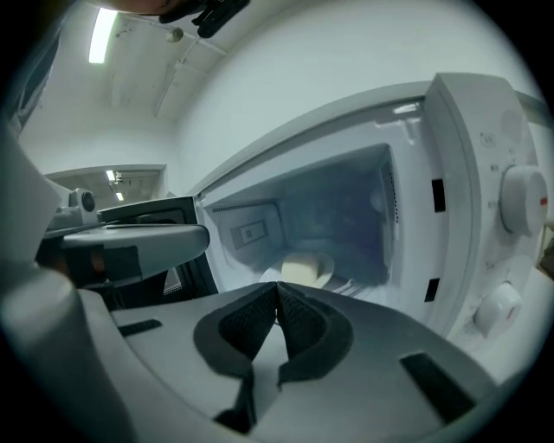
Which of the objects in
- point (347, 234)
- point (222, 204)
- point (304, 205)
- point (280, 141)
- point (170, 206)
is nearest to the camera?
point (280, 141)

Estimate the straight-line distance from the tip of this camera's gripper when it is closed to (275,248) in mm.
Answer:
311

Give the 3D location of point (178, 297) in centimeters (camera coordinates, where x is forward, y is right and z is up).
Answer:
(19.5, -18.8, -14.7)

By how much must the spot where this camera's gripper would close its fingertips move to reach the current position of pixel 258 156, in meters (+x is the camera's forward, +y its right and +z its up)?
(0.027, -0.013, 0.123)

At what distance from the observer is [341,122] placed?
8.2 centimetres

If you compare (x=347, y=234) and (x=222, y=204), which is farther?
(x=347, y=234)

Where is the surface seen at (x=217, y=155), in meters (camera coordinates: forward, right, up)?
(1.170, -0.594, 0.656)

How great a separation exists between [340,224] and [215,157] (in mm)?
1334

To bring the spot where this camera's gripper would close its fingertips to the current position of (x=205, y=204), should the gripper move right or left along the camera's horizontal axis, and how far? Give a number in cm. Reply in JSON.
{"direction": "left", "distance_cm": 12.3}

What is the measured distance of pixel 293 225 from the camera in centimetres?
42.9

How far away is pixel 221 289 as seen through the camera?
24.8 centimetres

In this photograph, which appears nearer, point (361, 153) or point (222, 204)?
point (361, 153)

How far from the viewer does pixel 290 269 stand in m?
0.211

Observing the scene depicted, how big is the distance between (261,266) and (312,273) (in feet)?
0.563

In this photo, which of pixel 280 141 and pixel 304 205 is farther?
pixel 304 205

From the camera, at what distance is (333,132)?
0.088 meters

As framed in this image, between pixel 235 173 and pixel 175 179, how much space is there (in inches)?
96.36

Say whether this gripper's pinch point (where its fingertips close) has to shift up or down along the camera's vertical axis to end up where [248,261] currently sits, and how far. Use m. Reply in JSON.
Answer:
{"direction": "down", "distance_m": 0.053}

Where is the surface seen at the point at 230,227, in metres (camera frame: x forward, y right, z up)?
(0.300, -0.110, -0.018)

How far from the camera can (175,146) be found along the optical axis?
181.6 cm

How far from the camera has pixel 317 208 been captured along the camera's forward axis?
37.6cm

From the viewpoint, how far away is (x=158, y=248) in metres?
0.069

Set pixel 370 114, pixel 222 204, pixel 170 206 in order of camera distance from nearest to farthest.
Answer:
pixel 370 114
pixel 170 206
pixel 222 204

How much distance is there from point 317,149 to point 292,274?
7.26 inches

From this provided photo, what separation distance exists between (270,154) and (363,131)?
0.086 m

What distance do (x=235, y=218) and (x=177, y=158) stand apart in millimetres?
2457

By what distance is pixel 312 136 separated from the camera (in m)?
0.098
